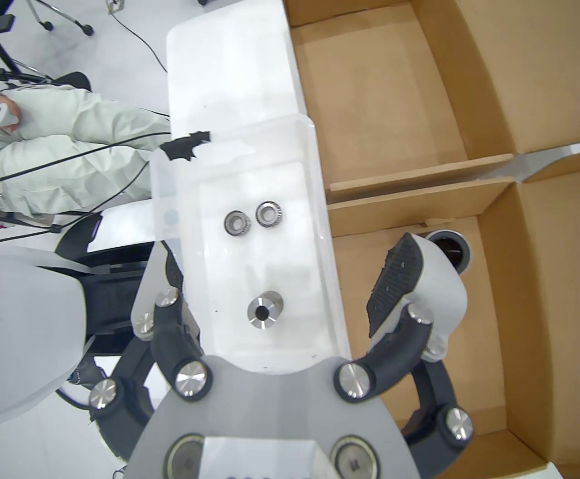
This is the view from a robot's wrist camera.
Distance of the silver flanged bush at <265, 311> relative to point <265, 272>? (in inches)
Approximately 2.6 inches

Distance of point <203, 140> relative to point <394, 285>? (in inches)
Approximately 9.7 inches

Distance of point <128, 340> relative to point <168, 256>? (in inches)
Approximately 28.4 inches

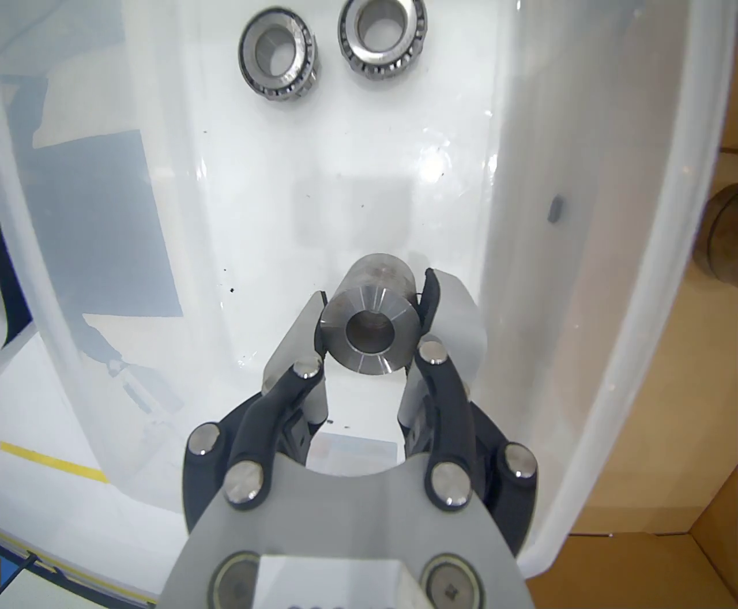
Distance of point <300, 45> relative to point <285, 107>? (in inches)
Approximately 1.2 inches

Distance of point <349, 220> relative to point <60, 407>? (in inches)
Approximately 71.5 inches

Distance of point <567, 532> relative to point <146, 160>? (in inches)
Approximately 10.9 inches

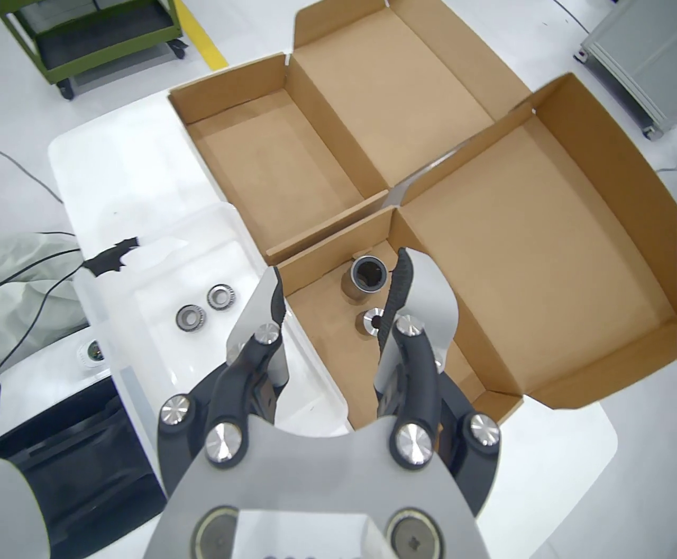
Distance of the dark steel sleeve at <366, 275> relative to point <567, 266>? (in inches)
Approximately 9.8 inches

Distance of the small silver bushing at <368, 321> relative to point <72, 93>? (in inches)
Approximately 66.8 inches

Distance of point <428, 84> relative to point <598, 269>? (in inches)
Approximately 14.1 inches

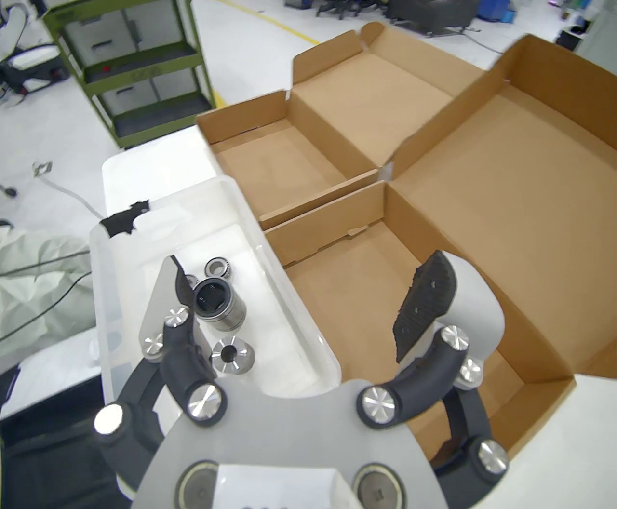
Distance of the silver bushing at <232, 355> relative to the black-cored cylinder bearing at <219, 304>? (in inches)
Approximately 2.4 inches

Distance of point <476, 16> relative to point <403, 400>? (in inches)
Approximately 192.8 inches

Distance of point <74, 95> relative to point <68, 216>? (in inches)
Approximately 66.6 inches

